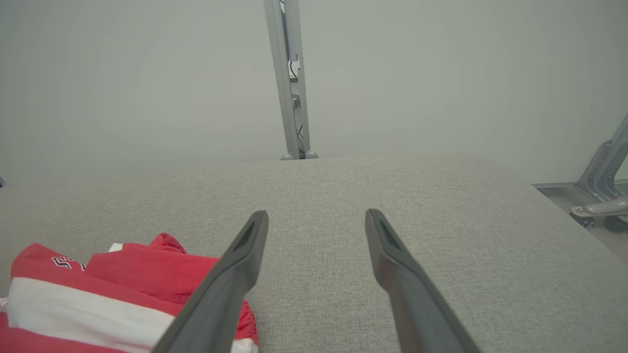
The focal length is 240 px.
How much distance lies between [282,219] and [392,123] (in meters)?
0.536

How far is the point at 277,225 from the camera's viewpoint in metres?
0.286

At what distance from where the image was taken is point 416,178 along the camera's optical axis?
36.4 cm

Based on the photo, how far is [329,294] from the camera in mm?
213

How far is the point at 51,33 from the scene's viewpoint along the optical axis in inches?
21.33

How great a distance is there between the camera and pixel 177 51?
0.580 meters

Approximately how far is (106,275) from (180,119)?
2.012 feet

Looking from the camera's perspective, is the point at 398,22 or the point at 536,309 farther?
the point at 398,22

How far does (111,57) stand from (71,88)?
0.156 meters

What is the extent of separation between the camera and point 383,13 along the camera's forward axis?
54.6 cm

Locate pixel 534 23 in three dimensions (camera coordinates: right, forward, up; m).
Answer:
(0.530, 0.547, 0.414)

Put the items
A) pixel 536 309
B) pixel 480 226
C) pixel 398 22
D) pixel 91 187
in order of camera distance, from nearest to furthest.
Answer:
pixel 536 309
pixel 480 226
pixel 91 187
pixel 398 22

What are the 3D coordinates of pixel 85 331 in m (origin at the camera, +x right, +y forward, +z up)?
(-0.141, 0.143, -0.084)

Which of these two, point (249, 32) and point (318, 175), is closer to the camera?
point (318, 175)

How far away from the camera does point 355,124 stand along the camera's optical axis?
699mm

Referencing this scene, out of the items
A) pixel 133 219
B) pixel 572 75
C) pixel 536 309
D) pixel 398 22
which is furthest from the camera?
pixel 572 75

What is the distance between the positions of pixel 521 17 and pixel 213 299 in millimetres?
836

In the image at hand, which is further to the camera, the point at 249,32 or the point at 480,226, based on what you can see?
the point at 249,32

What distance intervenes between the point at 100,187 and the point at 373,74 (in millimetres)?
637

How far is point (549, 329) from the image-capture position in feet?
0.585

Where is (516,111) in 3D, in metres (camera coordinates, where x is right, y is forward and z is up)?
(0.579, 0.670, 0.240)

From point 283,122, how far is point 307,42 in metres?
0.208

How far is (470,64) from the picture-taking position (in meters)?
0.605
